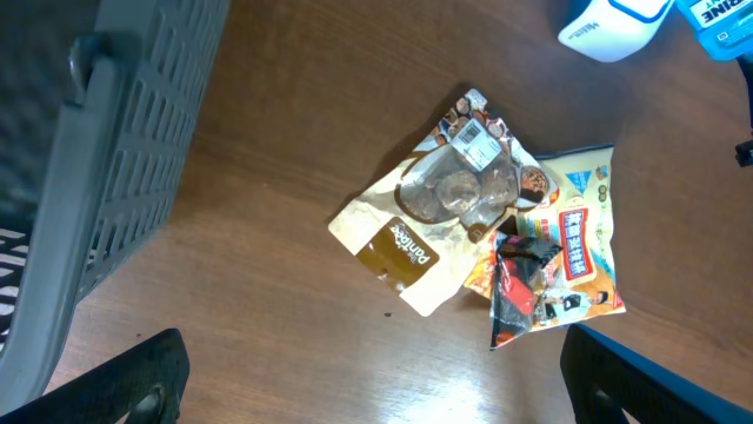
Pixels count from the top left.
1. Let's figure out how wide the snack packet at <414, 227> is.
0.138 m
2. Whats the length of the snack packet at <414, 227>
0.224 m
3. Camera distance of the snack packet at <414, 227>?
0.417 m
